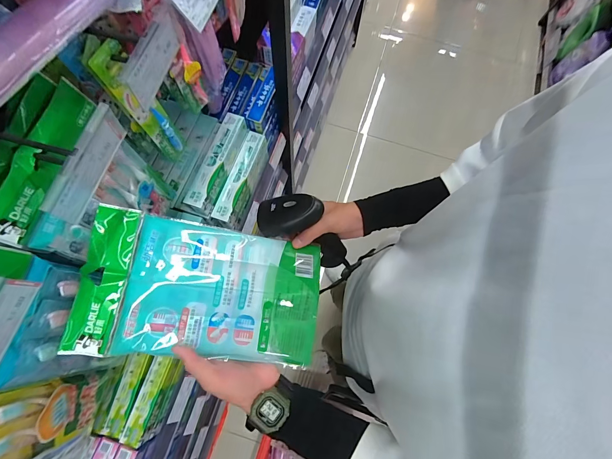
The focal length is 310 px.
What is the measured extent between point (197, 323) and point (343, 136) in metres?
1.60

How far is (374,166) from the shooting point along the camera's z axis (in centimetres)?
181.0

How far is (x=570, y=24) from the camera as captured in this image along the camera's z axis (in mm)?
1673

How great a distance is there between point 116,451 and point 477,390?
2.003 feet

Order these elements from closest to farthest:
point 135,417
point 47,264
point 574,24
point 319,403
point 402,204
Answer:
point 47,264 → point 319,403 → point 402,204 → point 135,417 → point 574,24

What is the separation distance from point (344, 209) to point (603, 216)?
0.28 metres

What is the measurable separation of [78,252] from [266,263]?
0.23 metres

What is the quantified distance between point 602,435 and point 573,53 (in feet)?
6.96

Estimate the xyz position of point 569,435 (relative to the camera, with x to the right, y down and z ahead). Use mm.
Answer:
(143, 112, 166)

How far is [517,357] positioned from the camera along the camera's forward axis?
19.9cm

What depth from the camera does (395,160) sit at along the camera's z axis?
1.77m

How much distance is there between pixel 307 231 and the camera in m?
0.43

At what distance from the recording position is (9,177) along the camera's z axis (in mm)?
288

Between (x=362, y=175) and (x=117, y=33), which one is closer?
(x=117, y=33)

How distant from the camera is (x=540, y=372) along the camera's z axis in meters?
0.18

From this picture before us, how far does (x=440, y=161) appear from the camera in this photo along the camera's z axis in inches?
67.84

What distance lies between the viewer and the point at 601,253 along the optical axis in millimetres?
178

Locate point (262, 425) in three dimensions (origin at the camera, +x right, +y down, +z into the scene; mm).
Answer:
(-50, 225, 350)

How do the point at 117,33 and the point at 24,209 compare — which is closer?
the point at 24,209

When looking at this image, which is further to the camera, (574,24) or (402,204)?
(574,24)

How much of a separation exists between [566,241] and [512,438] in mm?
132

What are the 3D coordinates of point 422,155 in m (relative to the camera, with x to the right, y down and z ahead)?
(0.659, -0.419, 1.724)

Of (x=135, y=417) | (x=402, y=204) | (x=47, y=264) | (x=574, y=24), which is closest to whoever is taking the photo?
(x=47, y=264)
